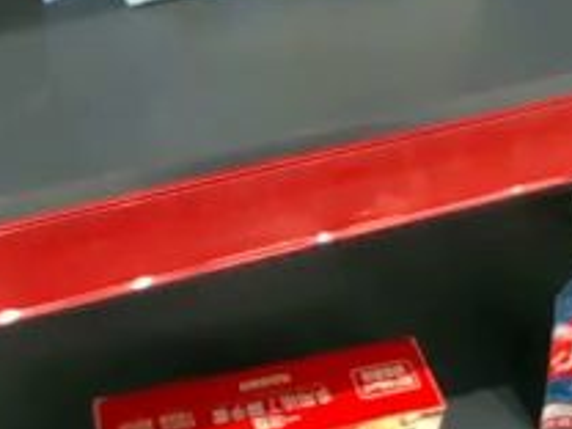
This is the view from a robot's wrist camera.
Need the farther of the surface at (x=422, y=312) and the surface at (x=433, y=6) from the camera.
the surface at (x=422, y=312)
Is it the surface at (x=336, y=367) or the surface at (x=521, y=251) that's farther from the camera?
the surface at (x=521, y=251)
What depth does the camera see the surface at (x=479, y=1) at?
approximately 46.3 centimeters
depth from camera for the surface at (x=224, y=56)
approximately 42.5 centimeters
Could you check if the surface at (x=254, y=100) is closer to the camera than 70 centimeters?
yes
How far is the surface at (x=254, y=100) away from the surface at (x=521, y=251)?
approximately 58.4 centimeters
